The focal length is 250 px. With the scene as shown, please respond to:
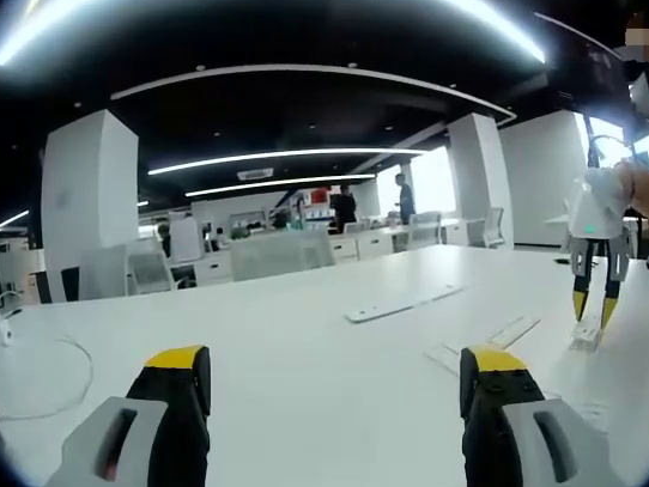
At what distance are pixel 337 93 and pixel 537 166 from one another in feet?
13.310

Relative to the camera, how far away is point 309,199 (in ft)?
18.058

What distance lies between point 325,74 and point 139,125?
293.3cm

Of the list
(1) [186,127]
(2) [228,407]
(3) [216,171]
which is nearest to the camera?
(2) [228,407]

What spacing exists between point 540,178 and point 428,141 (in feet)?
8.876

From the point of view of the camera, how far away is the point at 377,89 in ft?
10.625

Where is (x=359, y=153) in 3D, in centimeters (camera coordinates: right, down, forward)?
(78.0, -201.2, 537.4)

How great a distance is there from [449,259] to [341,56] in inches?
109.70

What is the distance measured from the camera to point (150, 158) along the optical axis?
12.816 ft

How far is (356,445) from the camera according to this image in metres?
0.181

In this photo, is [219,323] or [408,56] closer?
[219,323]

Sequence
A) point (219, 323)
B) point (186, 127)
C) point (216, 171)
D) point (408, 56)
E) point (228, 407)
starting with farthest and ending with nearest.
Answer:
point (216, 171) → point (186, 127) → point (408, 56) → point (219, 323) → point (228, 407)

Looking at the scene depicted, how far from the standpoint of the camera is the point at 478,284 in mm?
656

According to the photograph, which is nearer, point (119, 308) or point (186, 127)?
point (119, 308)

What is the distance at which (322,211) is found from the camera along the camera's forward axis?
17.877 feet

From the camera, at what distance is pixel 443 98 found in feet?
11.141

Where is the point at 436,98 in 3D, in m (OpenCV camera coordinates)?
(1.843, -2.439, 3.416)

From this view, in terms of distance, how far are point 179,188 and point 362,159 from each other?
458.1cm

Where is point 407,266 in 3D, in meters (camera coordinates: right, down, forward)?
(0.366, 0.099, 1.068)

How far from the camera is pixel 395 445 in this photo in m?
0.172

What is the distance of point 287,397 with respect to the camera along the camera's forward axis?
27.7 centimetres

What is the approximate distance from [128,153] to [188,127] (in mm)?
1206
